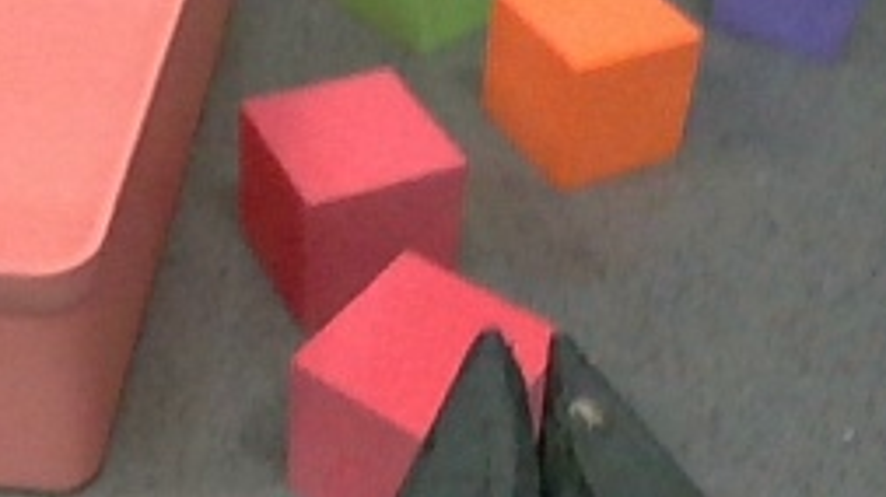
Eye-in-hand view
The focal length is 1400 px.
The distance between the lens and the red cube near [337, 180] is 45.7 cm.
